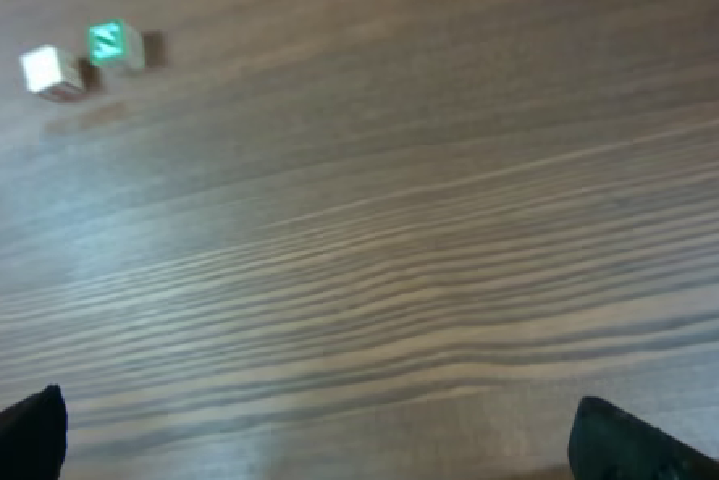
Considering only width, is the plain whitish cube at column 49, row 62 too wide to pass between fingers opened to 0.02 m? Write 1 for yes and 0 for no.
1

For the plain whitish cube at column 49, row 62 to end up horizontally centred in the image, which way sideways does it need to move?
right

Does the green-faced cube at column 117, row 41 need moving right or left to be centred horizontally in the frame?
right

